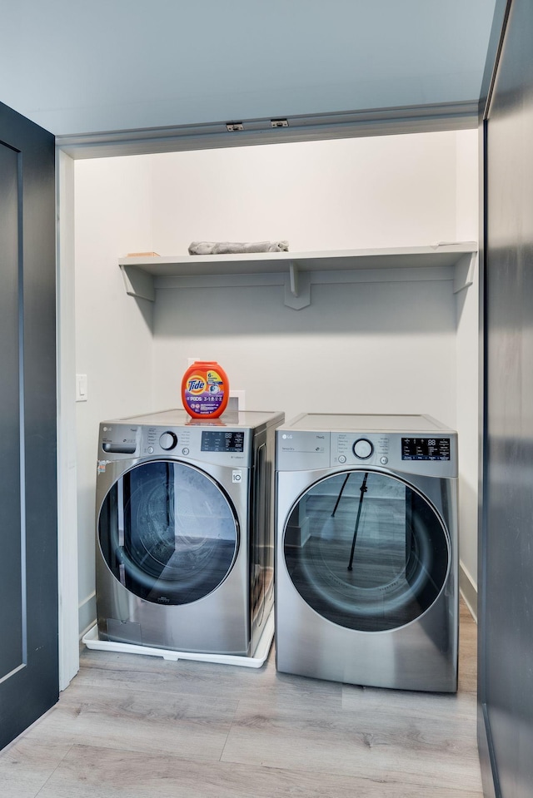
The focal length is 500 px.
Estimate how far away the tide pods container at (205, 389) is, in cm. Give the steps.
Opposite edges: (204, 361), (204, 419)
Real size ≈ 24.6 cm
Apparent size = 419 - 361 = 58 px
Depth = focal length * real size / apparent size = 500 * 24.6 / 58 = 212.1 cm
